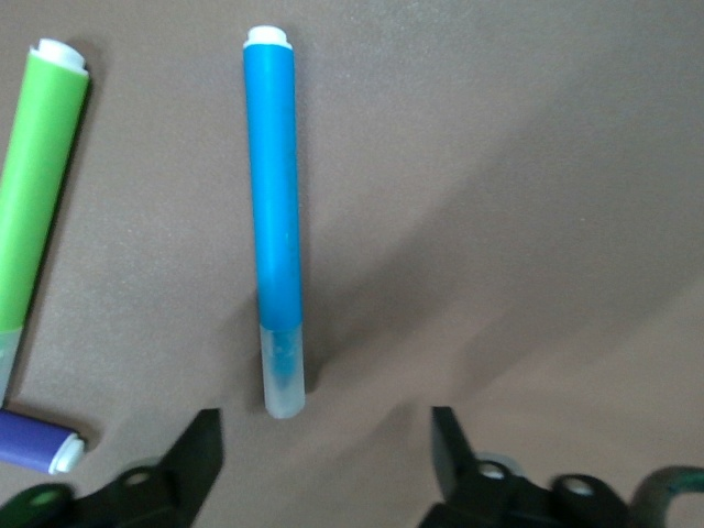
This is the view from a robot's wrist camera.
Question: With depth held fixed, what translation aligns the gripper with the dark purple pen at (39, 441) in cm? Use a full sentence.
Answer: To aim the arm at the dark purple pen at (39, 441), jog it 10.5 cm to the left and 0.4 cm down.

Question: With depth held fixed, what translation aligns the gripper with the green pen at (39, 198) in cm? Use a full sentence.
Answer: To aim the arm at the green pen at (39, 198), jog it 9.1 cm to the left and 8.4 cm up.

